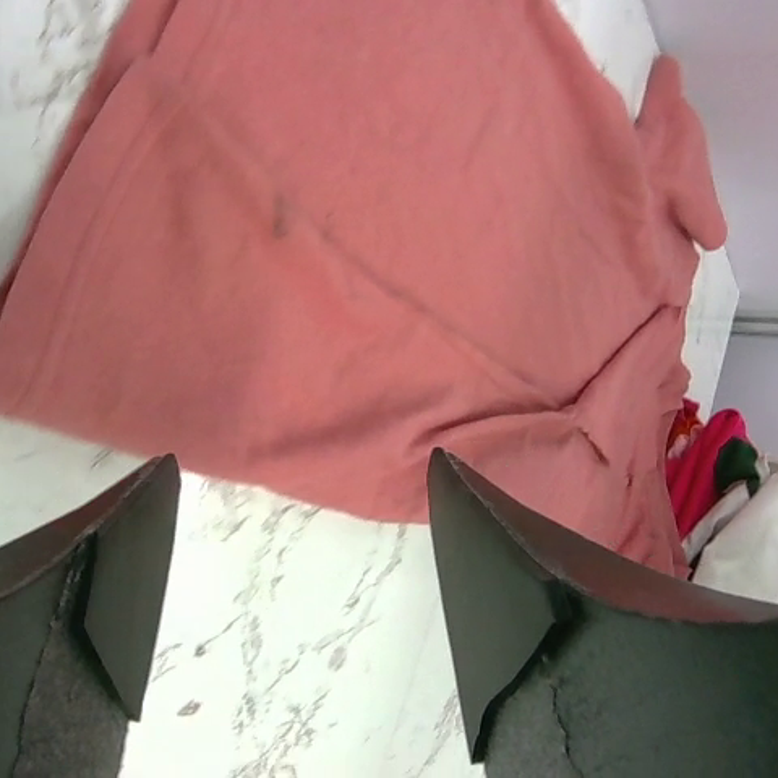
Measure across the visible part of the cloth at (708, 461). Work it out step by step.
True size ≈ 10.4 cm
Endpoints: (673, 502), (744, 421)
Size in pixels = √((744 - 673)² + (502 - 421)²) = 108 px
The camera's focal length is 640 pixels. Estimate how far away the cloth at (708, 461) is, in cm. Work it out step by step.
Depth = focal length × true size / size in pixels = 640 × 10.4 / 108 = 61.6 cm
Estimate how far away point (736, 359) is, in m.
0.87
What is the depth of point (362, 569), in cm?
33.7
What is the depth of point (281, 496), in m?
0.29
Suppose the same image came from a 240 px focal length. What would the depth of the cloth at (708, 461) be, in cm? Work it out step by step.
Depth = focal length × true size / size in pixels = 240 × 10.4 / 108 = 23.1 cm
